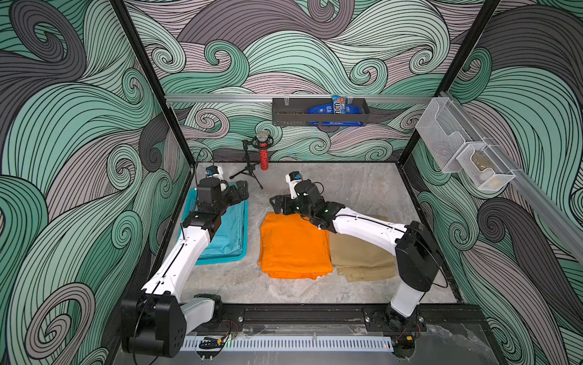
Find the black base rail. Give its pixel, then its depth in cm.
(232, 318), 74.0 cm
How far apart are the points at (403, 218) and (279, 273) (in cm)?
61.4
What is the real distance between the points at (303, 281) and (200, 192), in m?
0.515
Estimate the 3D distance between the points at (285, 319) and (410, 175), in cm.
95.4
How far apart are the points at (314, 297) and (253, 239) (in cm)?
32.9
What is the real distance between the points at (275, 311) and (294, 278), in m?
0.128
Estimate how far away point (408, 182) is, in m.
1.210
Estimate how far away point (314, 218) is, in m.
0.649
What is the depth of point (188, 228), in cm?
55.2
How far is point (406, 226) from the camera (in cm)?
50.2
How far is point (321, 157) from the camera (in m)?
1.241
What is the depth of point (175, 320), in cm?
40.7
